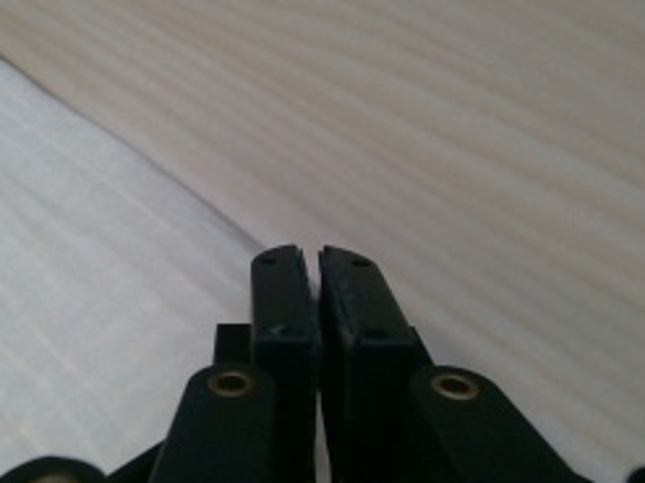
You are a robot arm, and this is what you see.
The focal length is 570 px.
(1) Next: depth of the bare table at pixel (547, 95) minus depth of the spot at (215, 452).
a. 0.058 m
b. 0.127 m
Solution: b.
(2) Estimate the real-world distance between the spot at (262, 40) and the bare table at pixel (547, 95).
a. 0.090 m
b. 0.358 m
c. 0.179 m
Solution: a.
(3) From this vantage point, how far off is the spot at (515, 400)?
a. 0.137 m
b. 0.226 m
c. 0.083 m
d. 0.050 m
Solution: a.
(4) Say the depth of the spot at (638, 165).
a. 0.055 m
b. 0.174 m
c. 0.118 m
d. 0.081 m
Solution: b.
(5) how far away is the spot at (393, 97) from the camera in this shot
a. 0.374 m
b. 0.177 m
Solution: b.
(6) Report the point-to-point distance between the spot at (393, 97) and the spot at (215, 452).
a. 0.240 m
b. 0.140 m
c. 0.082 m
Solution: b.
(7) Distance of the spot at (100, 455) relative to the spot at (515, 400)?
a. 0.045 m
b. 0.095 m
Solution: b.
(8) Depth of the spot at (100, 455) from the viewer?
a. 0.120 m
b. 0.539 m
c. 0.057 m
d. 0.254 m
Solution: a.
